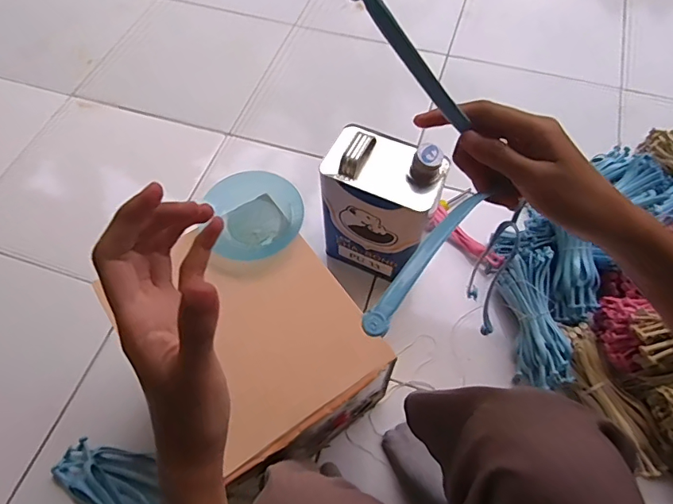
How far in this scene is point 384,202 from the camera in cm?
62.7

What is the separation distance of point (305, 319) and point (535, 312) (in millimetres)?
381

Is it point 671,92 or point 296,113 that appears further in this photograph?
point 296,113

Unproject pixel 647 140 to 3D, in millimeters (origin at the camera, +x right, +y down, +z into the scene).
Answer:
(606, -217, 907)

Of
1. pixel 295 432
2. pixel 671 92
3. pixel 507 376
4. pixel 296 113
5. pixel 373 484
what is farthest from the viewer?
pixel 296 113

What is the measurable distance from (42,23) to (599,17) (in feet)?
4.773

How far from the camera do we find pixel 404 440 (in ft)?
2.172

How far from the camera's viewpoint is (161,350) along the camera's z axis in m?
0.216

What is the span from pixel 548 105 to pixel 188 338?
1090 millimetres

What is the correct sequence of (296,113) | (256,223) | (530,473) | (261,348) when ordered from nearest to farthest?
(530,473), (261,348), (256,223), (296,113)

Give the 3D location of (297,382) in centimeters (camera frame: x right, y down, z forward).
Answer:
(-4.4, 14.4, 51.6)

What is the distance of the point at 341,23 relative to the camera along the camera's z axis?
122.4 centimetres

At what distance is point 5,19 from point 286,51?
817mm

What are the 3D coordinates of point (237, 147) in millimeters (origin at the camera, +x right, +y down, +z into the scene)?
(-208, -220, 973)

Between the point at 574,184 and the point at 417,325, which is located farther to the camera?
the point at 417,325

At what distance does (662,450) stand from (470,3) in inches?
43.47

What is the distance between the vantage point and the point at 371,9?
10.53 inches

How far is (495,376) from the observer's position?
28.85 inches

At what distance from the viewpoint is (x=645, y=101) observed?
3.242ft

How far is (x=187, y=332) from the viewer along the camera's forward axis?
201mm

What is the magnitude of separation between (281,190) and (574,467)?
1.409 feet

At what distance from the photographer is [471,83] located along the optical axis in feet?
3.561
